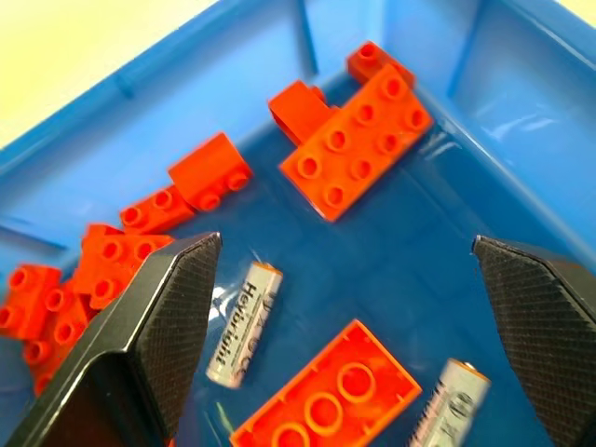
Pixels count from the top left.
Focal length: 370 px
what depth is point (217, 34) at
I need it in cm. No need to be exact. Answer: 14 cm
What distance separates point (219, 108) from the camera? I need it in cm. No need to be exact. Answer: 16 cm
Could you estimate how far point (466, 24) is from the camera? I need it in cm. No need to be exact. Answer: 12 cm
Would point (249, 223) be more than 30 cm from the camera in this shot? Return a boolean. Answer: False
